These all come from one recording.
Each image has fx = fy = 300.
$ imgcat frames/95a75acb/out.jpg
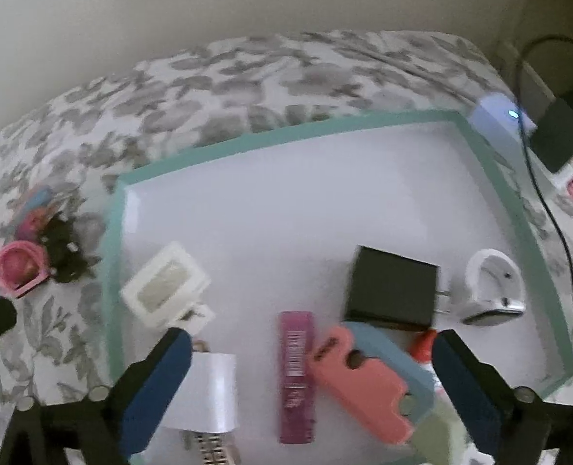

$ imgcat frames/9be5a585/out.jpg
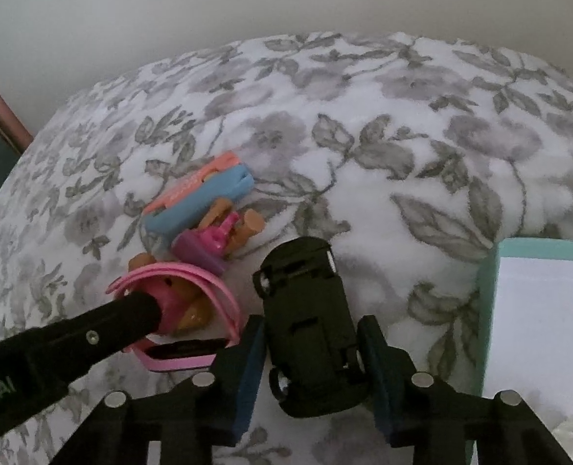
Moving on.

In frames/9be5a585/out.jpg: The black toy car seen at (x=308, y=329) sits 4 inches from the camera.
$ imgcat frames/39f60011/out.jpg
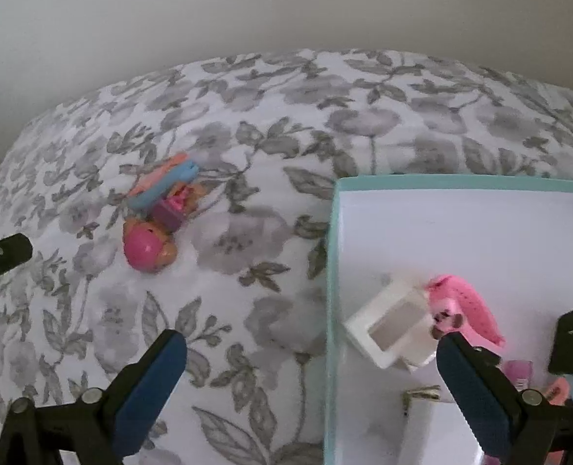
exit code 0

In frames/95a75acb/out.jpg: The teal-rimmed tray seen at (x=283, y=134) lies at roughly 9 inches from the camera.
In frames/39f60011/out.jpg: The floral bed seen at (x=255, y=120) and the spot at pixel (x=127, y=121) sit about 8 inches from each other.
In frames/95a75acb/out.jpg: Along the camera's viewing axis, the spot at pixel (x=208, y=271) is 8 inches out.
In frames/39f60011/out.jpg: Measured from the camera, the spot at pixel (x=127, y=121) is 15 inches away.
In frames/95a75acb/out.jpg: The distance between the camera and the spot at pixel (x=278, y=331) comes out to 7 inches.
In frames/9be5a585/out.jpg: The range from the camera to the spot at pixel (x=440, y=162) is 6 inches.
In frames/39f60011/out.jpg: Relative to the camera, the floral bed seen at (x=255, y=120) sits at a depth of 12 inches.
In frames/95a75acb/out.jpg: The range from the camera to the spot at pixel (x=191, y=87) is 12 inches.
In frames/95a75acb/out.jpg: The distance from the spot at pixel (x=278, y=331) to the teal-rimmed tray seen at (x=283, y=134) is 6 inches.
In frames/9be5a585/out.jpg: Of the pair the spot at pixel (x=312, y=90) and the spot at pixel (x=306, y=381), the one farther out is the spot at pixel (x=312, y=90).
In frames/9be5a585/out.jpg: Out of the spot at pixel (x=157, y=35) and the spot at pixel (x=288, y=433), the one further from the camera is the spot at pixel (x=157, y=35).
